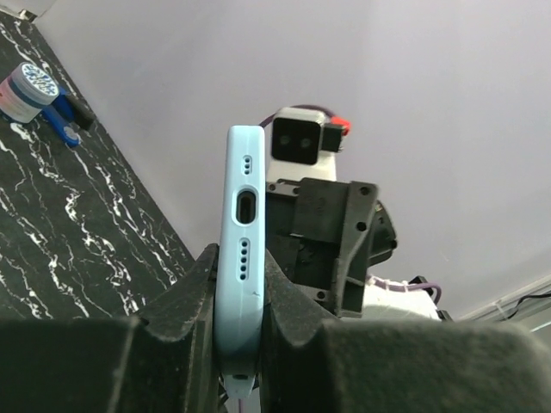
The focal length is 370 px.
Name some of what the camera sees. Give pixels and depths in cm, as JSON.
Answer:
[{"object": "phone", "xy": [241, 224], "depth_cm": 9.9}]

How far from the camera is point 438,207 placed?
0.732m

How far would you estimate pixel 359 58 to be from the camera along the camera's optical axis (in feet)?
2.336

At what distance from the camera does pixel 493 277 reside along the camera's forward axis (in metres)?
0.738

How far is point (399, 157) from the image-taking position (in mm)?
727

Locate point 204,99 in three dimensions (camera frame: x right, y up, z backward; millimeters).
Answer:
(-147, 221, -760)

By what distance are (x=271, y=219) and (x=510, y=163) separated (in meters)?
0.591

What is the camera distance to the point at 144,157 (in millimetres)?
795

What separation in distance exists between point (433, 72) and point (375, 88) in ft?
0.336

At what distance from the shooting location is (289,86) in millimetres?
735

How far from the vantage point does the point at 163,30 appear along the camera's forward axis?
75.3 centimetres

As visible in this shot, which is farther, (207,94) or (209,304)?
(207,94)

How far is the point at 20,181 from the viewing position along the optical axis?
479 millimetres

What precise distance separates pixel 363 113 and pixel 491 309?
44.7cm

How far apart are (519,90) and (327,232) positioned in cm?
59.5

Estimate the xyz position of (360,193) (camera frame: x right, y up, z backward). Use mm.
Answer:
(63, 10, -286)

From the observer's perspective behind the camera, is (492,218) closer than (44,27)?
Yes

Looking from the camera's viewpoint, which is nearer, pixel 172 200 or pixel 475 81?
pixel 475 81
